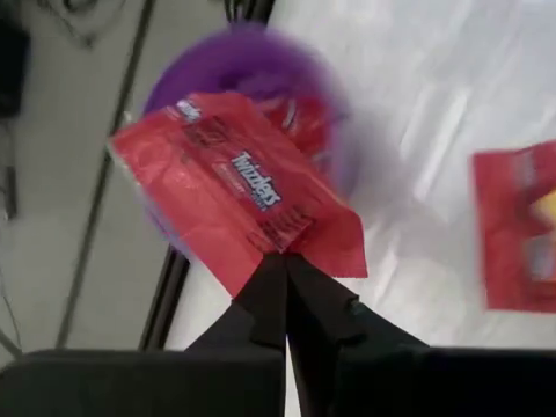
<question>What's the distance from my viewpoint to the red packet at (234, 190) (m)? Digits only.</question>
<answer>0.121</answer>
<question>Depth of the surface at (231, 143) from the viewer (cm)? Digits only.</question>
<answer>13.4</answer>
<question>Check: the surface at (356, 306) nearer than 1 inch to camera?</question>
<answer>no</answer>
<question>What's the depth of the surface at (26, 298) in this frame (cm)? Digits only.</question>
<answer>189.3</answer>
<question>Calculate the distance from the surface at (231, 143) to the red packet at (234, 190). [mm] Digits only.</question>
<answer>22</answer>
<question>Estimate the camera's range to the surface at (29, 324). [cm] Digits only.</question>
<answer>188.4</answer>
